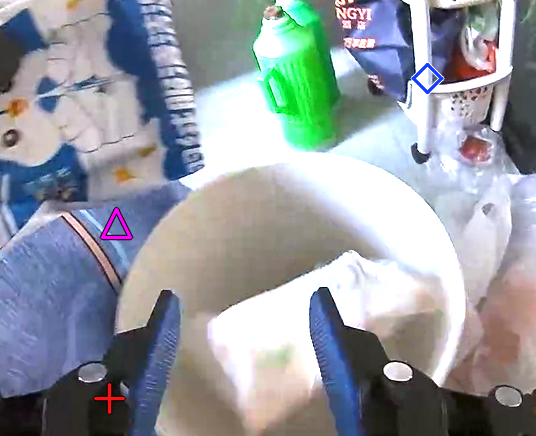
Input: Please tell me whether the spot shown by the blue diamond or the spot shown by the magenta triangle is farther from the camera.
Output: The spot shown by the blue diamond.
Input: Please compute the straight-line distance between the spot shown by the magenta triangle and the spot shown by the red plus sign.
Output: Around 6.6 in.
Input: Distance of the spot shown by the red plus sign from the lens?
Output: Around 2.8 in.
